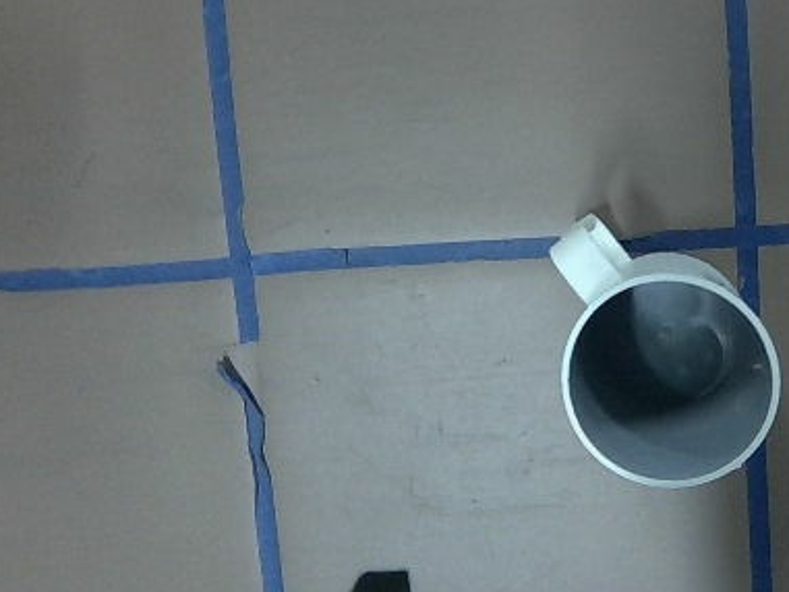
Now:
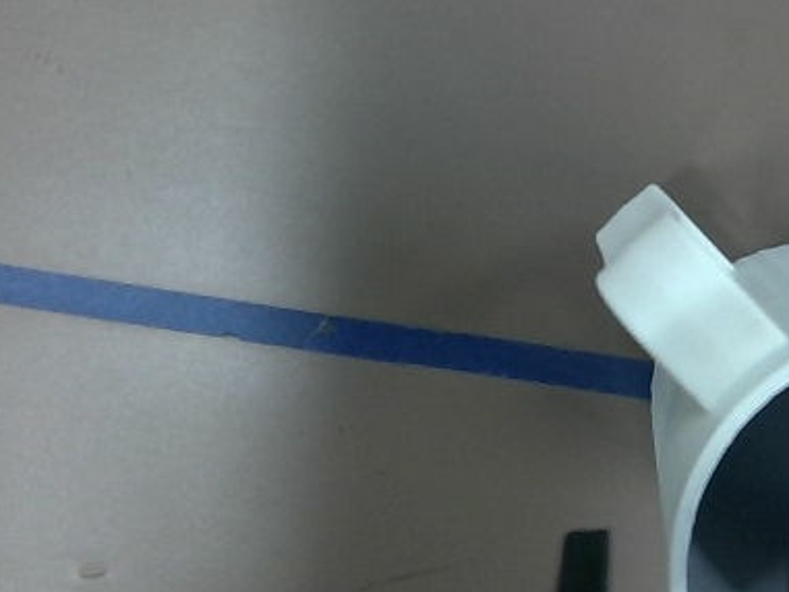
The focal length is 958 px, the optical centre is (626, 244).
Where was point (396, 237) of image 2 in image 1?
out of view
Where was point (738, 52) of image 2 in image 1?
out of view
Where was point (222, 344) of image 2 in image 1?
out of view
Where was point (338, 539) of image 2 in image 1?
out of view
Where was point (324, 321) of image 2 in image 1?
out of view
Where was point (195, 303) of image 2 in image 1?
out of view
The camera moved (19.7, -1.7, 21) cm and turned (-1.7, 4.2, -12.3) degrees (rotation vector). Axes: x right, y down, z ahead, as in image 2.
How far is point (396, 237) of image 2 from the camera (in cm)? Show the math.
Same point in image 1: out of view, so can't triangulate
Estimated depth ≈ 24.6 cm
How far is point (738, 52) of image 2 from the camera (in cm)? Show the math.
Same point in image 1: out of view, so can't triangulate
Estimated depth ≈ 24.1 cm
